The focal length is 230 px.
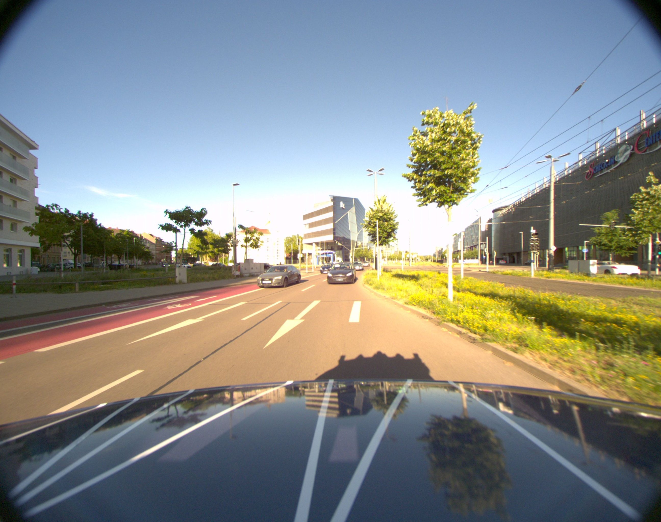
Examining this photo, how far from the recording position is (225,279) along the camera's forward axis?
20346 mm

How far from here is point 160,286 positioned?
50.5ft

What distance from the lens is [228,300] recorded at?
1079cm

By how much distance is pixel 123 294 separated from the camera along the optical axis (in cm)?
1212

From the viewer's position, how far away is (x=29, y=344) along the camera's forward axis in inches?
209

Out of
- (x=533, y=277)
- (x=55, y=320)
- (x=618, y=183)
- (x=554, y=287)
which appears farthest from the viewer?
(x=618, y=183)

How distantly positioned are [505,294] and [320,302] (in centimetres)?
825

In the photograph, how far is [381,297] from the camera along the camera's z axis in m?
9.66

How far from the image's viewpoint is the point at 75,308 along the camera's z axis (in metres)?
9.07

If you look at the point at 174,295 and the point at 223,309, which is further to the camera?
the point at 174,295

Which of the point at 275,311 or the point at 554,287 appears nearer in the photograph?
the point at 275,311

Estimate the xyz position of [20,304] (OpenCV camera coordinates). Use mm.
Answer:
(-12630, 1668, 9401)

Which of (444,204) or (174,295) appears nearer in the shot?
(444,204)

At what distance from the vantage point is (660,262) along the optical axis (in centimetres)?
3426

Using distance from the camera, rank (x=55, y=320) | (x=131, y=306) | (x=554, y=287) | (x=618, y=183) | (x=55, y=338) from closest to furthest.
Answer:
(x=55, y=338) → (x=55, y=320) → (x=131, y=306) → (x=554, y=287) → (x=618, y=183)

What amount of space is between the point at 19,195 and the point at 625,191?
88.7m

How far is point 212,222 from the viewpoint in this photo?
20025 millimetres

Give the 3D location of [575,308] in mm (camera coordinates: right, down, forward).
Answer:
(7785, 1440, 7419)

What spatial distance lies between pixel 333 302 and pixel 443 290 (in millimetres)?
6067

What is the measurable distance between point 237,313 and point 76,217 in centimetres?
5914

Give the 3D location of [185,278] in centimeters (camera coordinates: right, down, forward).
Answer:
(-1031, 106, 1638)

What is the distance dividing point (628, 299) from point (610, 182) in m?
54.5

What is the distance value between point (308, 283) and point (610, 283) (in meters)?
19.2
